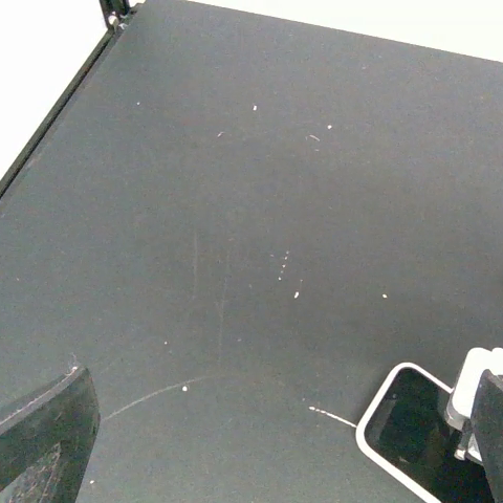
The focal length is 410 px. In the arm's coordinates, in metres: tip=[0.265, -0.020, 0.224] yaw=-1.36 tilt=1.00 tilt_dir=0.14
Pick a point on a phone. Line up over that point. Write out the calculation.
Phone: pixel (408, 423)
Spot straight below the gripper: (251, 466)
Offset right in the image ≈ 0.110 m
Offset up in the image ≈ 0.029 m
Image right, in the arm's axes = (cos(yaw), sin(yaw)) = (cos(-1.36), sin(-1.36)) = (0.209, -0.978)
Image up, in the arm's axes = (-sin(yaw), cos(yaw)) = (0.978, 0.209)
Move = offset right * image right + offset up * image up = 0.110 * (0.209, -0.978) + 0.029 * (0.978, 0.209) = (0.051, -0.102) m
New position = tip + move = (0.265, -0.020) + (0.051, -0.102) = (0.316, -0.122) m
Distance to move = sqrt(0.051^2 + (-0.102)^2) = 0.114 m
Lined up before moving (within 0.02 m)? 0.114 >= 0.02, so no
